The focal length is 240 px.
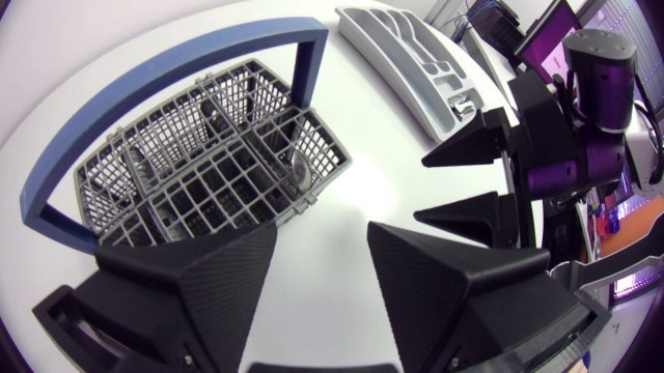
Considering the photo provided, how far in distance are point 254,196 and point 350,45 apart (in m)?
0.429

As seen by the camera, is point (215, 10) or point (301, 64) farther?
point (215, 10)

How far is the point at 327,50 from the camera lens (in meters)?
0.432

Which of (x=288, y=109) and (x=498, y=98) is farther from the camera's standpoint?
(x=498, y=98)

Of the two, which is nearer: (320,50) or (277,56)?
(320,50)

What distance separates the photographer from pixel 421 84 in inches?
17.21

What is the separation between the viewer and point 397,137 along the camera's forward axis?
386 mm

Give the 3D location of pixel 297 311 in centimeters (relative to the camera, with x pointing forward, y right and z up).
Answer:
(23.9, -3.0, -16.7)

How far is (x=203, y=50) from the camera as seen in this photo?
8.2cm

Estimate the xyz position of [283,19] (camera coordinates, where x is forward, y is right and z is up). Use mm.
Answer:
(112, -22, 85)

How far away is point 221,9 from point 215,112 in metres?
0.416

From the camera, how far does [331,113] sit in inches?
14.38

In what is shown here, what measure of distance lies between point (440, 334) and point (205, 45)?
0.433 feet

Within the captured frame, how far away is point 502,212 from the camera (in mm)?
121

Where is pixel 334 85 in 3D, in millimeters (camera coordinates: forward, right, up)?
(393, 21, 146)

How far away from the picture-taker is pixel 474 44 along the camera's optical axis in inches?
35.66

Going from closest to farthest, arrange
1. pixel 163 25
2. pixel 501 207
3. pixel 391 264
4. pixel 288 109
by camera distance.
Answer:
pixel 391 264, pixel 501 207, pixel 288 109, pixel 163 25

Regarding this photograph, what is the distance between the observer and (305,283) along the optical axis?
25.6 centimetres

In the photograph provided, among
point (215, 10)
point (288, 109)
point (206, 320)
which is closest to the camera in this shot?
point (206, 320)

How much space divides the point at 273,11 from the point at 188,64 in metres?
0.495

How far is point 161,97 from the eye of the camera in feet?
0.966

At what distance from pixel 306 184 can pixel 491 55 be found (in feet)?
3.892

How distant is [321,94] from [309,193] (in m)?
0.246
